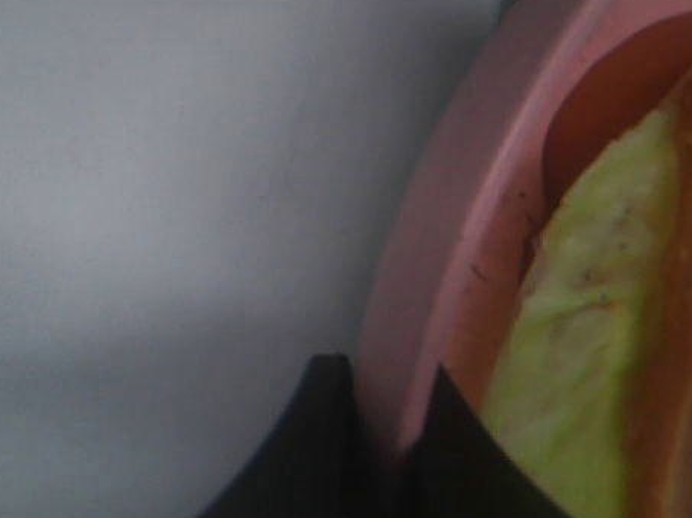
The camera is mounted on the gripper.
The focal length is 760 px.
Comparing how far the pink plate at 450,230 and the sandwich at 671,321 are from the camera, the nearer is the pink plate.
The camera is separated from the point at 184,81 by 19cm.
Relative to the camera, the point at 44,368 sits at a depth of 19cm.
